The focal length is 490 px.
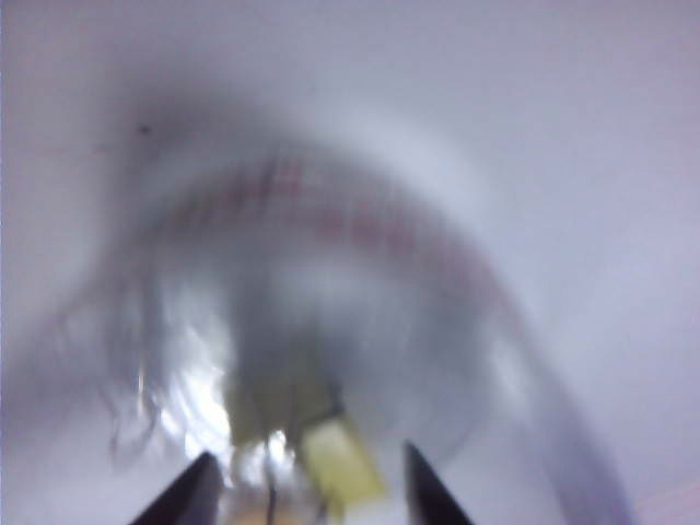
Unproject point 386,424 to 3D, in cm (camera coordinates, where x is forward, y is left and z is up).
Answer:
(13.0, -0.7, -4.2)

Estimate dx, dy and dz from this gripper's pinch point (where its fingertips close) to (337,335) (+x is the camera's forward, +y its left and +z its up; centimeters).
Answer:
(2.4, -0.4, 2.1)

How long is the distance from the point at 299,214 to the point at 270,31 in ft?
0.12

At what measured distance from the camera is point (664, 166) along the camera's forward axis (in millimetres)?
99

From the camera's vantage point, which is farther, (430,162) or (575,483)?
(575,483)

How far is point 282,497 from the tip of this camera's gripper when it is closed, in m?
0.05

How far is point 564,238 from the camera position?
0.10 m

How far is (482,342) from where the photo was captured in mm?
120

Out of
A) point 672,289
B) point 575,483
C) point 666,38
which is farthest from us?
point 575,483

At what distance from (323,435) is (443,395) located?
0.03m

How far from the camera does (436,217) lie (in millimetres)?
103

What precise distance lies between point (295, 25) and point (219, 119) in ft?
0.07

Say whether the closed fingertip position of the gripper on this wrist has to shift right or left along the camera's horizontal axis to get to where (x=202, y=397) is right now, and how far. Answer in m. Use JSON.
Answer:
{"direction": "left", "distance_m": 0.030}

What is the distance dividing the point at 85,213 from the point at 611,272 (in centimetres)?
11.2

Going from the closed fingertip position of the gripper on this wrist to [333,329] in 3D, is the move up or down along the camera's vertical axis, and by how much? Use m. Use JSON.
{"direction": "up", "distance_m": 0.022}

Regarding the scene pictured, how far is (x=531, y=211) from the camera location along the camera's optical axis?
102mm

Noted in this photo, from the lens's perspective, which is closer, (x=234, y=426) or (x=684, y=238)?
(x=684, y=238)

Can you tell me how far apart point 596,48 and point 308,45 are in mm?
52

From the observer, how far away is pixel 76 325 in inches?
4.61

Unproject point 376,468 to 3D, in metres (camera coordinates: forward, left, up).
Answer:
(0.135, -0.005, -0.056)

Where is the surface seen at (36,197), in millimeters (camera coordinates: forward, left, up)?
(100, 65, 13)

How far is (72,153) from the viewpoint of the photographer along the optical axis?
96mm

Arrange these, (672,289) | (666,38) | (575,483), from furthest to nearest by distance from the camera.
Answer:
(575,483)
(672,289)
(666,38)

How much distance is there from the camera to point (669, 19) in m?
0.09

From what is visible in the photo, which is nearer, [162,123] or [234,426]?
[162,123]

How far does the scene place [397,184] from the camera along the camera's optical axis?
3.92 inches

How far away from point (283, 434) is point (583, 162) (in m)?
0.10
